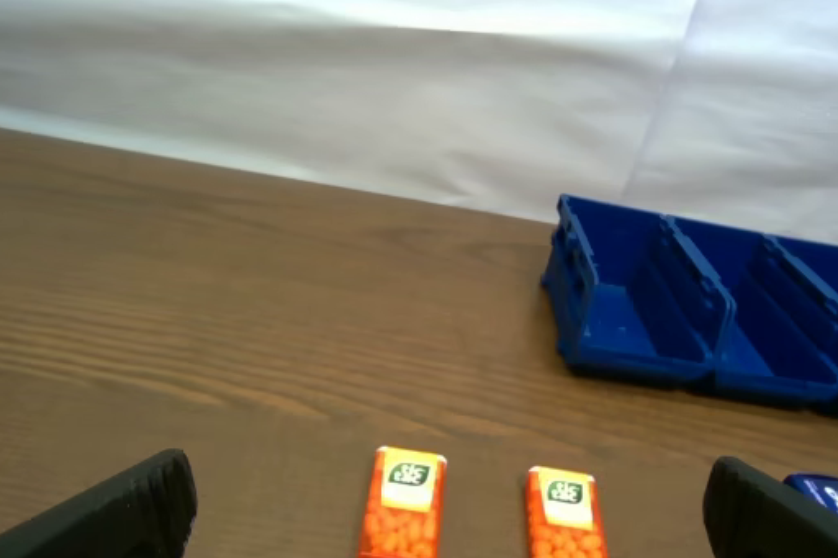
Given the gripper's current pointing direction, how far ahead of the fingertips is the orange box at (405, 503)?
about 11.9 cm

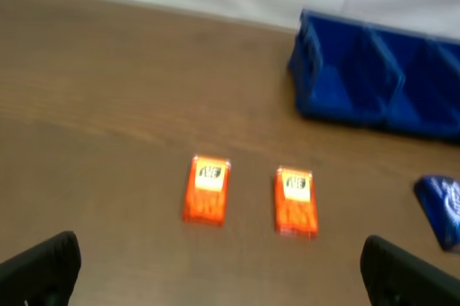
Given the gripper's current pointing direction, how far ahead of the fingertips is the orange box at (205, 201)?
about 14.2 cm

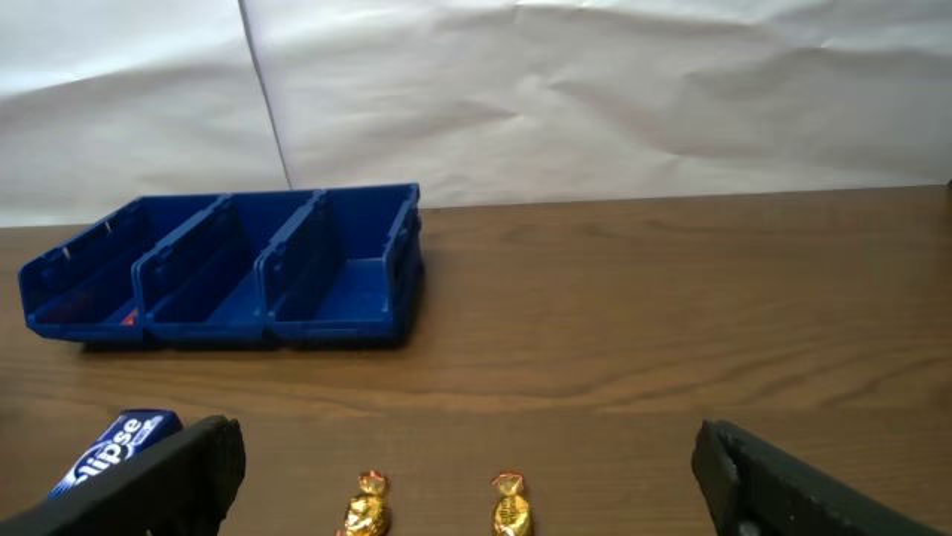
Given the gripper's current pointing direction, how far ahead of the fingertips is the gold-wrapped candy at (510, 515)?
about 8.6 cm

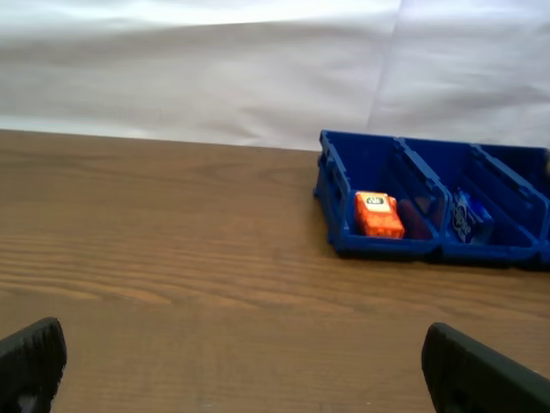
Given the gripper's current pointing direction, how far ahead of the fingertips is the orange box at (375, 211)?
about 27.7 cm

